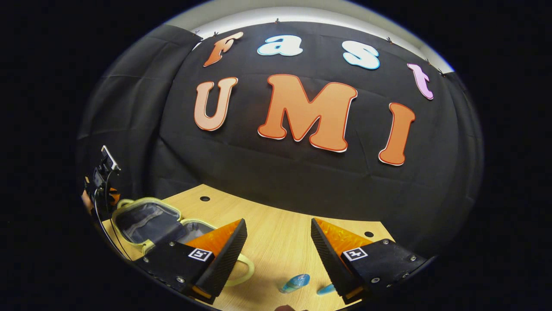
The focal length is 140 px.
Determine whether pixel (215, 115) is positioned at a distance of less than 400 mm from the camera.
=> No.
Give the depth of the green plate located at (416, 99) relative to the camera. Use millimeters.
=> I can't tell, because I don't see any green plate.
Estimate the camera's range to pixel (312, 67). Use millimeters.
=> Somewhere near 448 mm.
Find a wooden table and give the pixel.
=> (276, 229)
